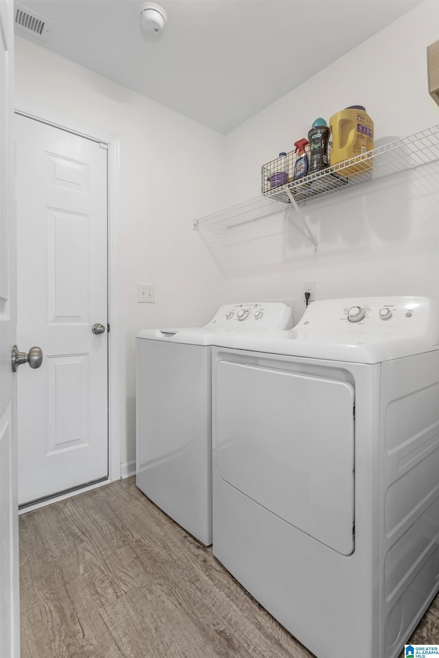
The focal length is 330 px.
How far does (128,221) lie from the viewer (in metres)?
2.02

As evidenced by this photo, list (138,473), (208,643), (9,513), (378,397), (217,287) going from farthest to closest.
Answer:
(217,287)
(138,473)
(208,643)
(378,397)
(9,513)

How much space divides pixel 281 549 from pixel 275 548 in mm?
29

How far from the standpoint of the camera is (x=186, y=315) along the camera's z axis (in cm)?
230

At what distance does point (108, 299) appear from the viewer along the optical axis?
1.97 metres

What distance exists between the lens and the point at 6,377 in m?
0.62

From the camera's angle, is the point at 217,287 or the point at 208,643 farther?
the point at 217,287

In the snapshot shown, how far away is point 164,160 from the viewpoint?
7.16ft

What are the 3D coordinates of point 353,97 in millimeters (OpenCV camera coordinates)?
(692, -1196, 1688)

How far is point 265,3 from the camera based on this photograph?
4.75 feet

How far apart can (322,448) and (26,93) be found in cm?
210

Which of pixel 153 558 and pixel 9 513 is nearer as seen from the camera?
pixel 9 513

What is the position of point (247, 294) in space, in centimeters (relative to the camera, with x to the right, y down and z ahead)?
(20, -24, 233)

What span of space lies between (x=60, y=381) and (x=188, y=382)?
822 millimetres

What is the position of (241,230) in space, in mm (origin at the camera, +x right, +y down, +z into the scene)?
(158, -721, 2387)

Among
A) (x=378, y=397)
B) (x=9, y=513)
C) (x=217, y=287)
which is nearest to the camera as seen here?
(x=9, y=513)

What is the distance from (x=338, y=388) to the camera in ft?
2.90

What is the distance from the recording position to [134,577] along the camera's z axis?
4.15ft

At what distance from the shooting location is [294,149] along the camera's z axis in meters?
1.93

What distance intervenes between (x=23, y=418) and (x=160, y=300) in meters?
1.01

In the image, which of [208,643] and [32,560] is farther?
[32,560]

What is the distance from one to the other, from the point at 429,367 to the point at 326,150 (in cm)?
113

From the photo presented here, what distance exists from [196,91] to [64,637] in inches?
105
